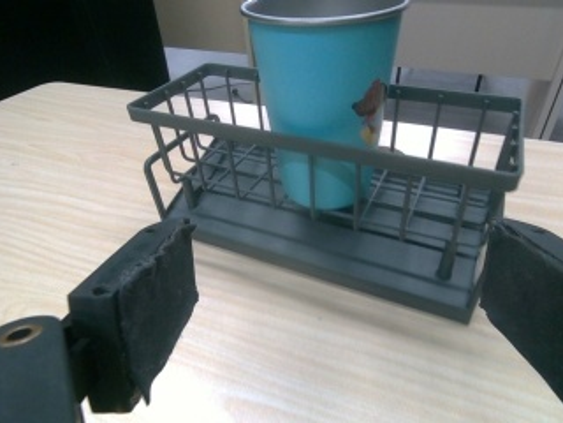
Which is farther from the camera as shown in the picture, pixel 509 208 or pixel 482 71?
pixel 482 71

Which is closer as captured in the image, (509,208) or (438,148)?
(509,208)

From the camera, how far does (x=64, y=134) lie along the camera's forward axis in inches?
18.45

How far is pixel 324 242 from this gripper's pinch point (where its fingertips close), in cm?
14.7

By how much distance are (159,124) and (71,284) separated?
5.17 inches

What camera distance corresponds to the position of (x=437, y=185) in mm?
268

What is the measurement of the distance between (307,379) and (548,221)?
227mm

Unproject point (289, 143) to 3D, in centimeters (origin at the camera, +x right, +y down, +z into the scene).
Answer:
(0.4, -3.7, 20.7)

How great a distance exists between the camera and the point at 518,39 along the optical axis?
1.278 m

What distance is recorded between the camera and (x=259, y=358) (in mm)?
217

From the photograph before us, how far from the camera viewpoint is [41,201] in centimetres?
36.0

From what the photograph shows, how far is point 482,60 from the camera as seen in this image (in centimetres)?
136.3

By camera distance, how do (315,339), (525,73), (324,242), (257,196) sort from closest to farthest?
1. (315,339)
2. (324,242)
3. (257,196)
4. (525,73)

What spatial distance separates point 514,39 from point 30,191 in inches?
59.20

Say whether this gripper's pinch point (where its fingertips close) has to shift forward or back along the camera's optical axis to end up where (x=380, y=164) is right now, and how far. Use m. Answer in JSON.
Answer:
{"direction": "forward", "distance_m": 0.076}

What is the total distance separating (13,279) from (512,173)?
0.326 metres

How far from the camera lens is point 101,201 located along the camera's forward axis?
35.2 centimetres

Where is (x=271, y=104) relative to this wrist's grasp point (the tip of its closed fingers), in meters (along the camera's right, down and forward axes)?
(-0.020, -0.065, 0.099)

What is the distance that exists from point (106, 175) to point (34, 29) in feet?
3.669

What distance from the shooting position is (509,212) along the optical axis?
0.299 meters

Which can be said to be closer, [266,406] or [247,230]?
[266,406]

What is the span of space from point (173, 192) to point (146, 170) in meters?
0.075

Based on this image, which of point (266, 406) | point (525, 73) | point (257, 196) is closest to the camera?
point (266, 406)

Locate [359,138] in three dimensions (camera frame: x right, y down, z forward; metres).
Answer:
(0.043, -0.040, 0.209)

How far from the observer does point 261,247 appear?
268 millimetres

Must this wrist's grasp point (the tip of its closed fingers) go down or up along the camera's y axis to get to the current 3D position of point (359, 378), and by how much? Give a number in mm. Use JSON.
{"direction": "down", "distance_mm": 83}

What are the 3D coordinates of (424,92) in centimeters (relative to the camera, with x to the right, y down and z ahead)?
(9.4, -7.8, 24.5)
